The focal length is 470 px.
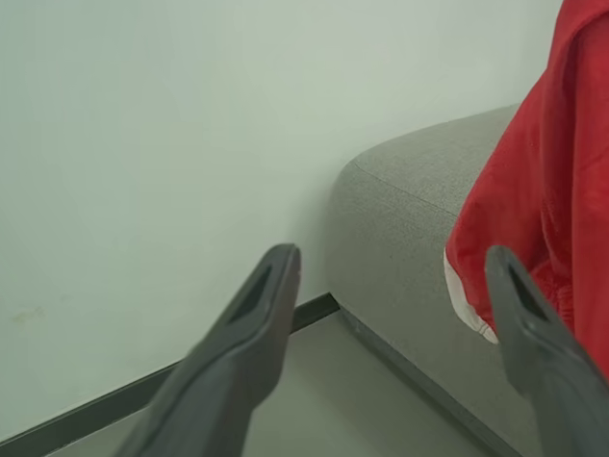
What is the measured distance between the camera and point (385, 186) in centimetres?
59.6

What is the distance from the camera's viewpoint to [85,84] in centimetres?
53.5

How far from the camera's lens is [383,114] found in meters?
0.748

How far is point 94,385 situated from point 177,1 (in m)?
0.507

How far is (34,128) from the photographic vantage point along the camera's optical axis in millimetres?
529

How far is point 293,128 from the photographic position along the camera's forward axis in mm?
681

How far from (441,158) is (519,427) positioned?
0.338m

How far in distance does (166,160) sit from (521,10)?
2.205 feet

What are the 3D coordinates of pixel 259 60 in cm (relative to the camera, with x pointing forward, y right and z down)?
(61.4, -5.4, -21.3)

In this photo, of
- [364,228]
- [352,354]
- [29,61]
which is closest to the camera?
[29,61]

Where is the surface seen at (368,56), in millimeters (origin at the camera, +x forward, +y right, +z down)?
(691, 97, -255)

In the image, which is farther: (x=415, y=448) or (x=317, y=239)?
(x=317, y=239)

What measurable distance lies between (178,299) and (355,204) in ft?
0.950

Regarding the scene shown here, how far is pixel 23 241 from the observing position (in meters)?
0.568

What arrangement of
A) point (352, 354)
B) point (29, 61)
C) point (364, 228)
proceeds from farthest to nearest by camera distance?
point (352, 354) → point (364, 228) → point (29, 61)

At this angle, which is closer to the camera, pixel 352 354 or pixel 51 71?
pixel 51 71

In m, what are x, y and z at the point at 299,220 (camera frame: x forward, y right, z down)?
(0.756, -0.004, -0.012)

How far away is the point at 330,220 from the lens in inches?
26.84

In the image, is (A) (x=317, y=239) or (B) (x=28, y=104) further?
(A) (x=317, y=239)

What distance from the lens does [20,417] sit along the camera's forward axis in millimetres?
647

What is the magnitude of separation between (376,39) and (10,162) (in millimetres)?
481

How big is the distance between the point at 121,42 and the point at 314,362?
0.518 m

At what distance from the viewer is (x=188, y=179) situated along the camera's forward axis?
0.638 metres
